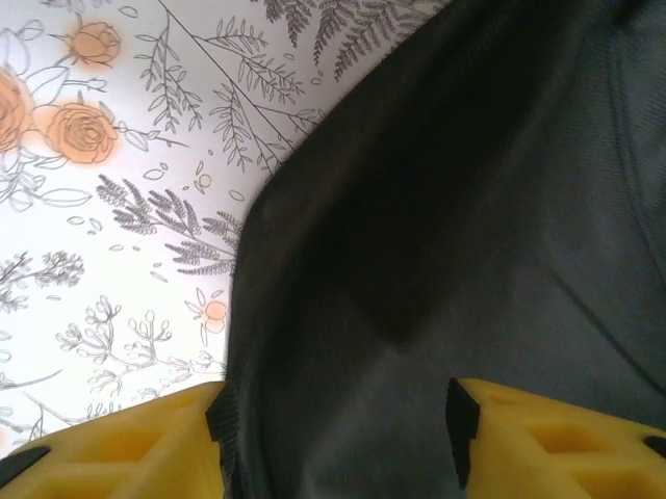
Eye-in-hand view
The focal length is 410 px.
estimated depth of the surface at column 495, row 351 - 0.232 meters
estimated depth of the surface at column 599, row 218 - 0.222 meters
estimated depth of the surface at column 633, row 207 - 0.222 meters
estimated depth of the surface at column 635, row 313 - 0.239 meters
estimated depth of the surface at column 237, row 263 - 0.210 meters
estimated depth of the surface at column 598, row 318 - 0.237 meters
